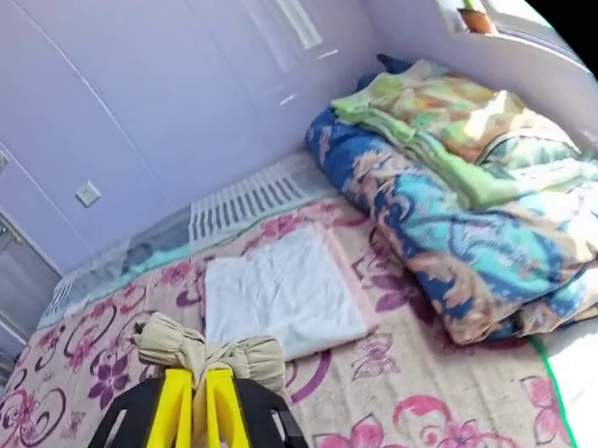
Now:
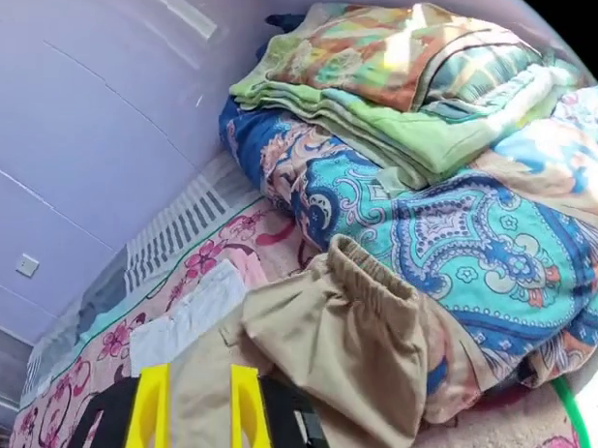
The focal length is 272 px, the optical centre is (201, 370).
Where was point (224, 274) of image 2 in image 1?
[305, 236]
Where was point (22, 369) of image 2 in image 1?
[44, 296]
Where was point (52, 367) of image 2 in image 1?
[88, 293]
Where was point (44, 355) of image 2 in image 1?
[76, 283]
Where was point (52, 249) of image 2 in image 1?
[118, 186]
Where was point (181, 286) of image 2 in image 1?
[257, 241]
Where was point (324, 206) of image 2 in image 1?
[404, 204]
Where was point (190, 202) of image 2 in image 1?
[264, 182]
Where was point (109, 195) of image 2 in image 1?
[189, 155]
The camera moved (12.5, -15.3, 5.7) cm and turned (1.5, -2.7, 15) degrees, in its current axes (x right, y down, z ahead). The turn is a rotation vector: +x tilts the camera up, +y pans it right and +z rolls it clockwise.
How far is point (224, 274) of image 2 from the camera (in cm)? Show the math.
Match in image 1: (305, 236)
Lens distortion: too large to triangulate
Depth by eye ≈ 44.8 cm
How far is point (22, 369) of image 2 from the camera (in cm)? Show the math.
Match in image 1: (44, 296)
Lens distortion: too large to triangulate
Depth by eye ≈ 154.7 cm
